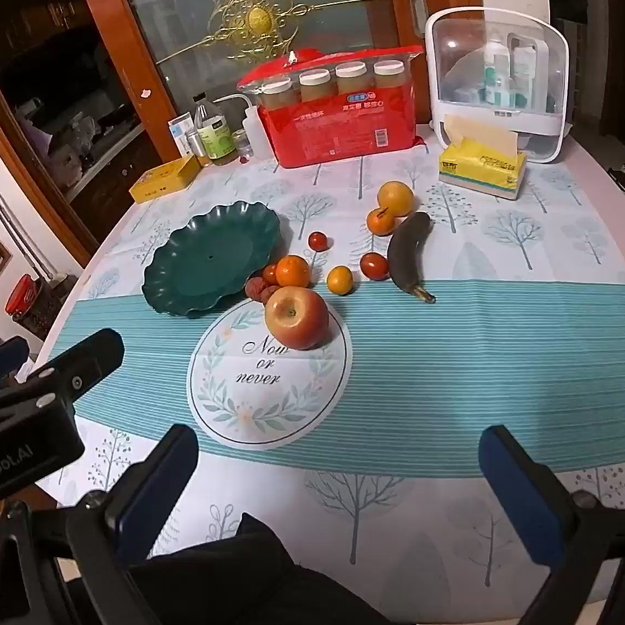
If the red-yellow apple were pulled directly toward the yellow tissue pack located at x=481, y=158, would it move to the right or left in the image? Right
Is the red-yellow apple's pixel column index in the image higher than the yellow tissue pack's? No
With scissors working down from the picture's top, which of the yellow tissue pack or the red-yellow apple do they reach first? The yellow tissue pack
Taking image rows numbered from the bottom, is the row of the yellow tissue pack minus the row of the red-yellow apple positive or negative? Positive
